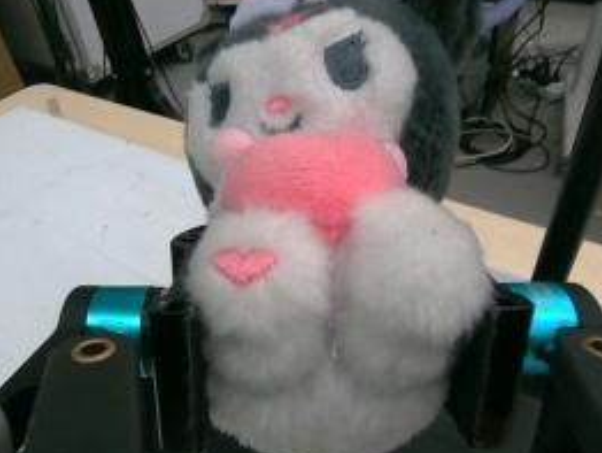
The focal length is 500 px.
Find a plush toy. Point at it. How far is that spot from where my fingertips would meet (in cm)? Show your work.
Where the fingertips would meet: pixel (303, 274), depth ≈ 11.2 cm
Plush toy: pixel (341, 283), depth ≈ 8.0 cm
Ahead = object depth - fingertip depth = 8.0 - 11.2 = -3.2 cm
Right of the fingertips ≈ 0.4 cm
Down from the fingertips ≈ 0.0 cm
Total distance = sqrt(ahead^2 + right^2 + down^2) = sqrt((-3.2)^2 + 0.4^2 + 0.0^2) = 3.2 cm
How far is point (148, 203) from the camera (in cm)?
37.7
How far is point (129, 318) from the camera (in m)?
0.08
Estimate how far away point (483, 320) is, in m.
0.08
